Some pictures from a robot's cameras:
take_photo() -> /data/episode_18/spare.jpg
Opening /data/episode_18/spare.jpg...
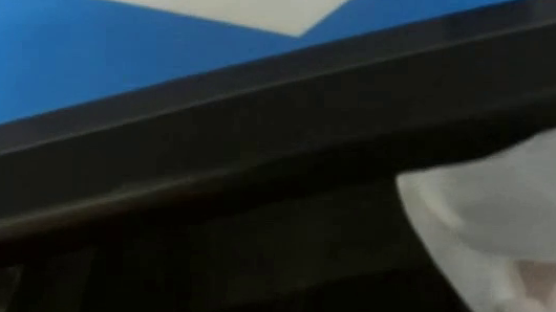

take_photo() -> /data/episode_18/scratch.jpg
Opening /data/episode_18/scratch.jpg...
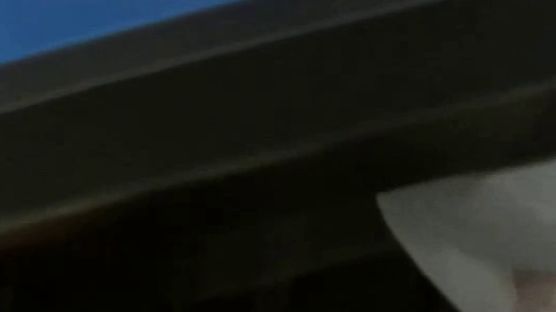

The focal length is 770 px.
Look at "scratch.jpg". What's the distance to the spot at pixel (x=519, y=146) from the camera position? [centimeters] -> 10.2
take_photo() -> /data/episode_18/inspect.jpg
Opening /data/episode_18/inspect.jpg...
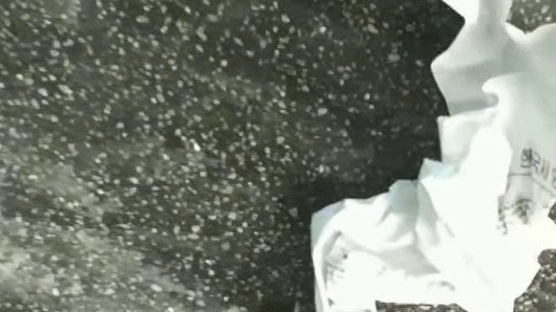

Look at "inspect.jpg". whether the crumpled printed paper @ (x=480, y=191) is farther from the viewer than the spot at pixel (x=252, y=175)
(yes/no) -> No
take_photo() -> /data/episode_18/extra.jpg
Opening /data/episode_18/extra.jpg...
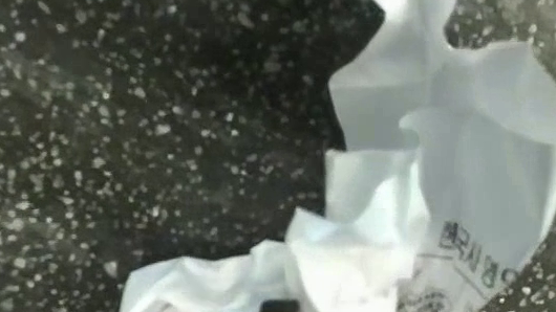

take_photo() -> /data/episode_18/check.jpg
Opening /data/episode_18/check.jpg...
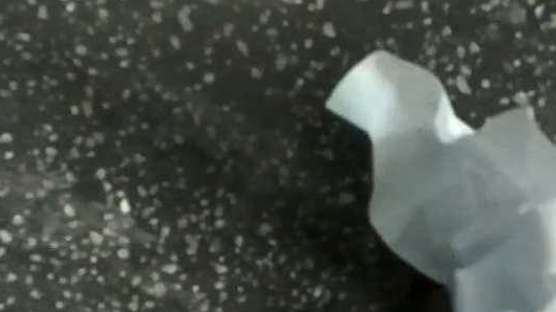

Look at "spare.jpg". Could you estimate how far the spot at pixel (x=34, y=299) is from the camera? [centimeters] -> 32.4
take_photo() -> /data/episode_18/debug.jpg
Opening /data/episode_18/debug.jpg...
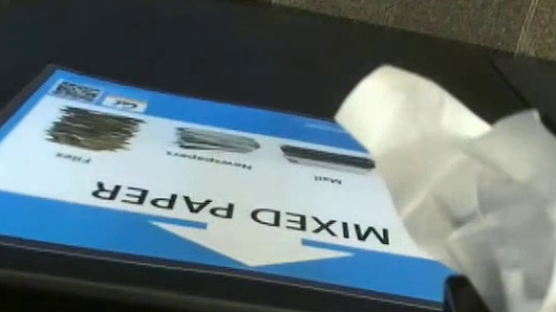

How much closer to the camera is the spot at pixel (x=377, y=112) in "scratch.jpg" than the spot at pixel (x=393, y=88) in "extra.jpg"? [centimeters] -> 6.7
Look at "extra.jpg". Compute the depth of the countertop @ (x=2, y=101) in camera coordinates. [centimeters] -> 19.0
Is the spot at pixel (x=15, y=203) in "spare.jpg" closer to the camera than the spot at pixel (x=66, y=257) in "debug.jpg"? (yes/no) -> Yes
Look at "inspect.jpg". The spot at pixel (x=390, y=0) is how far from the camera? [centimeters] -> 25.0
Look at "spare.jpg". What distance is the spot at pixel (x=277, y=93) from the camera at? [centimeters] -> 16.2
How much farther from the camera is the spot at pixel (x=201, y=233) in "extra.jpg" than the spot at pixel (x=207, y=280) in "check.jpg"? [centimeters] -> 3.4
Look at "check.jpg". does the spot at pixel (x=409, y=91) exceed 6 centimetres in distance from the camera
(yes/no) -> Yes
